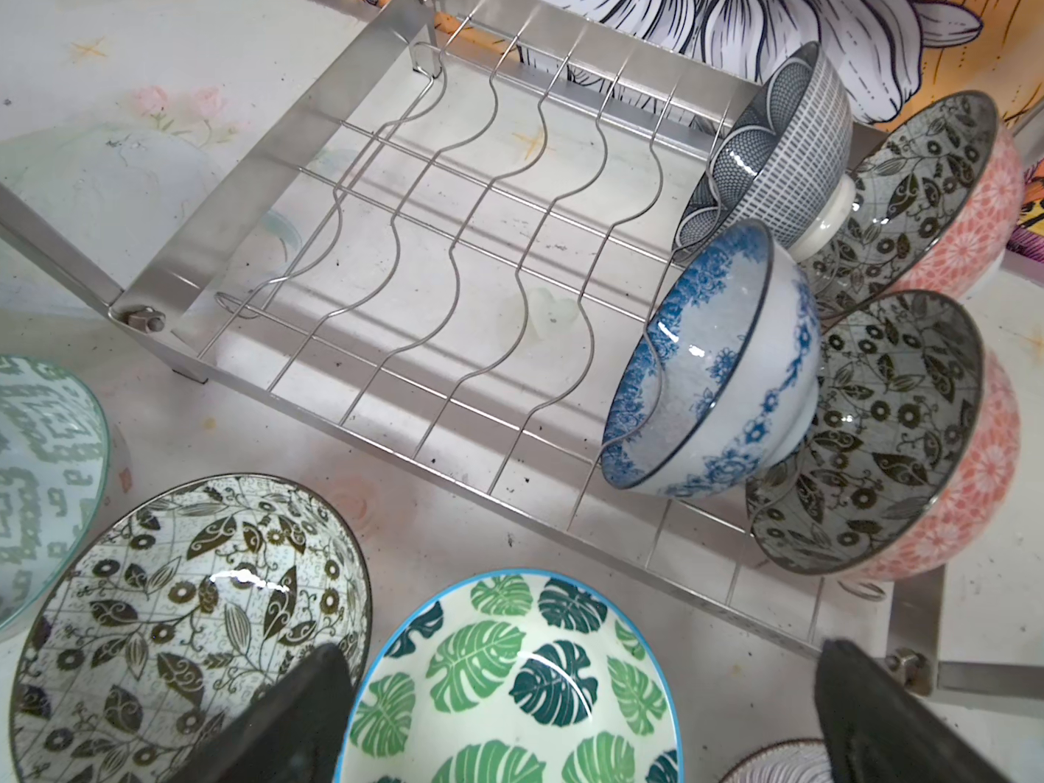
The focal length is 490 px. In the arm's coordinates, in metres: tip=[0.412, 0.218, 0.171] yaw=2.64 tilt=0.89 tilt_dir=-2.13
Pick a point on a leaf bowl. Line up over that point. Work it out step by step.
Leaf bowl: at (516, 703)
Where the gripper would land: (555, 645)
Gap right in the image ~ -0.017 m
Gap up in the image ~ -0.022 m
Image right, in the arm's axes = (cos(yaw), sin(yaw)) = (cos(2.64), sin(2.64)) = (-0.877, 0.481)
Image up, in the arm's axes = (-sin(yaw), cos(yaw)) = (-0.481, -0.877)
Move = gap right * image right + gap up * image up = -0.017 * (-0.877, 0.481) + (-0.022) * (-0.481, -0.877) = (0.025, 0.011) m
New position = tip + move = (0.412, 0.218) + (0.025, 0.011) = (0.437, 0.229) m
Distance to move = sqrt(0.025**2 + 0.011**2) = 0.027 m
Already lined up (within 0.02 m)? 0.027 >= 0.02, so no
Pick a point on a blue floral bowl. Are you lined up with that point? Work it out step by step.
Blue floral bowl: at (723, 396)
Where the gripper would land: (555, 645)
Gap right in the image ~ 0.048 m
Gap up in the image ~ 0.069 m
Image right, in the arm's axes = (cos(yaw), sin(yaw)) = (cos(2.64), sin(2.64)) = (-0.877, 0.481)
Image up, in the arm's axes = (-sin(yaw), cos(yaw)) = (-0.481, -0.877)
Move = gap right * image right + gap up * image up = 0.048 * (-0.877, 0.481) + 0.069 * (-0.481, -0.877) = (-0.075, -0.037) m
New position = tip + move = (0.412, 0.218) + (-0.075, -0.037) = (0.337, 0.181) m
Distance to move = sqrt((-0.075)**2 + (-0.037)**2) = 0.084 m
Lined up (within 0.02 m)? 0.084 >= 0.02, so no
